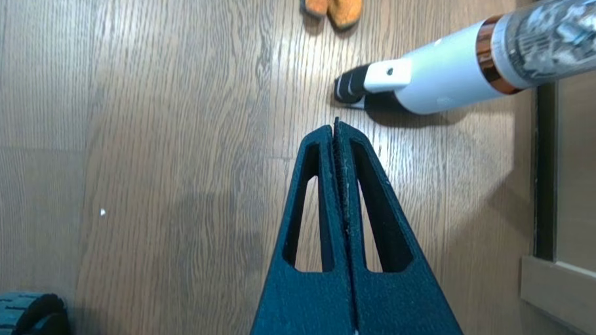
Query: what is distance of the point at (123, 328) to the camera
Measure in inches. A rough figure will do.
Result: ~23in.
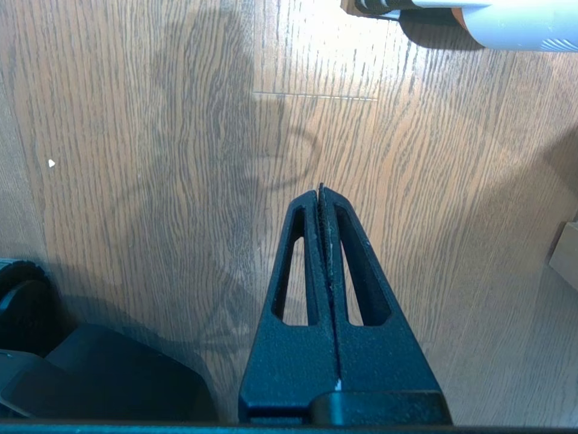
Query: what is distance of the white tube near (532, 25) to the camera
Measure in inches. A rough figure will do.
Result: ~9in.
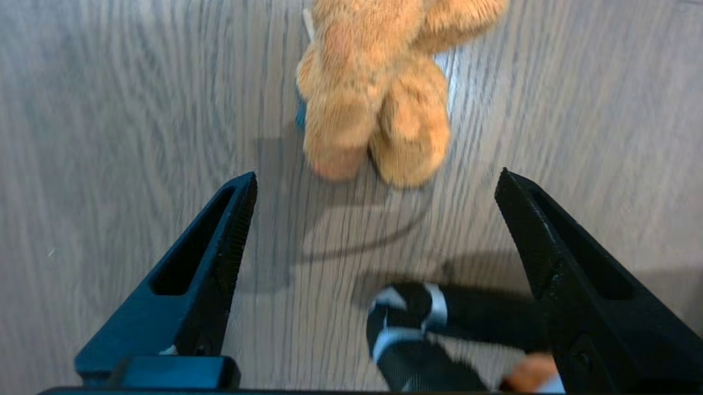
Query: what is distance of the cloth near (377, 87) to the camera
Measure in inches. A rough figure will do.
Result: ~6in.
